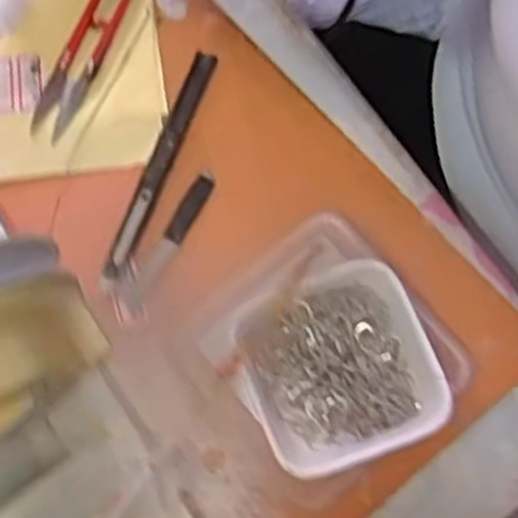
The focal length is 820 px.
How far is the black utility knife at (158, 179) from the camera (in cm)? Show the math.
Edges: (207, 52), (110, 280)
True size parallel to the image plane: about 12.6 cm
Size in pixels = sqrt((207 - 110)^2 + (280 - 52)^2) = 248 px
Distance from the camera = focal length * true size / size in pixels = 820 * 12.6 / 248 = 41.7 cm
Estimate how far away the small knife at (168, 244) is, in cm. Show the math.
Edges: (205, 173), (124, 305)
True size parallel to the image plane: about 7.9 cm
Size in pixels = sqrt((205 - 124)^2 + (305 - 173)^2) = 155 px
Distance from the camera = focal length * true size / size in pixels = 820 * 7.9 / 155 = 41.8 cm
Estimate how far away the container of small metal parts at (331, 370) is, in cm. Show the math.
Edges: (303, 281), (383, 456)
True size parallel to the image plane: about 8.9 cm
Size in pixels = sqrt((383 - 303)^2 + (456 - 281)^2) = 192 px
Distance from the camera = focal length * true size / size in pixels = 820 * 8.9 / 192 = 38.0 cm
